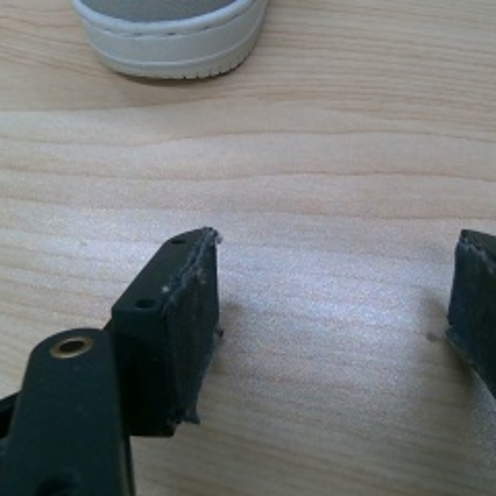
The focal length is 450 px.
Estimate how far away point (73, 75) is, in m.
0.15
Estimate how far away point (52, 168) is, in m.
0.13
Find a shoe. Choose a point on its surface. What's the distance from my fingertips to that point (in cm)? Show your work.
Where the fingertips would meet: at (334, 273), depth ≈ 11.2 cm
Shoe: at (158, 38), depth ≈ 12.9 cm
Ahead = object depth − fingertip depth = 12.9 − 11.2 = 1.7 cm
Right of the fingertips ≈ -4.9 cm
Down from the fingertips ≈ -6.7 cm
Straight-line distance = √(ahead² + right² + down²) = √(1.7² + (-4.9)² + (-6.7)²) = 8.5 cm
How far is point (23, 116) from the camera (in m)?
0.14
